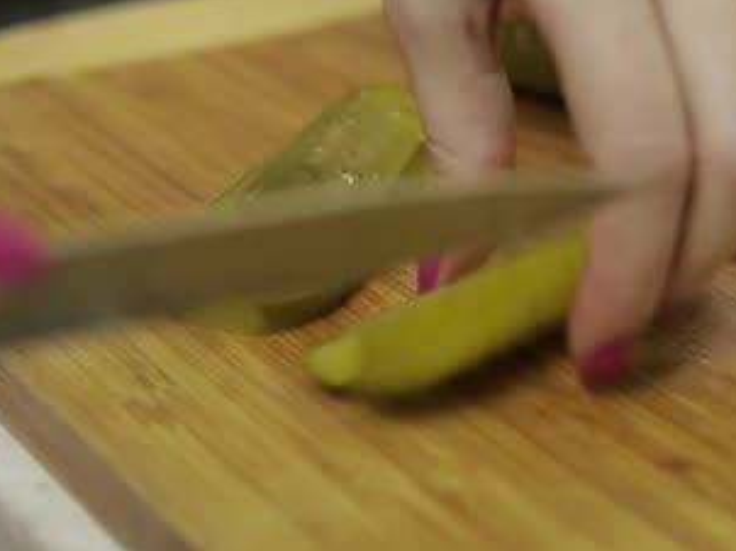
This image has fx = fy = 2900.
**Question:** Distance of the pickled cucumber at (456, 323) from camera < 30 cm?
[a] No
[b] Yes
**Answer:** [a]

**Question:** Quick one: the spot at pixel (269, 74) or the spot at pixel (461, 408), which is farther out from the camera?
[a] the spot at pixel (269, 74)
[b] the spot at pixel (461, 408)
**Answer:** [a]

**Question:** Quick one: depth of the spot at pixel (349, 210)?
[a] 52.2 cm
[b] 106.8 cm
[c] 25.5 cm
[d] 218.5 cm
**Answer:** [a]

**Question:** Please tell me the depth of the spot at pixel (98, 54) as seen from the camera.
[a] 25.6 cm
[b] 77.5 cm
[c] 44.6 cm
[d] 14.7 cm
**Answer:** [b]

**Question:** Estimate, in the real 3D scene, the distance from the spot at pixel (349, 210) to the pickled cucumber at (456, 323).
[a] 8.3 cm
[b] 16.1 cm
[c] 2.2 cm
[d] 4.3 cm
**Answer:** [a]

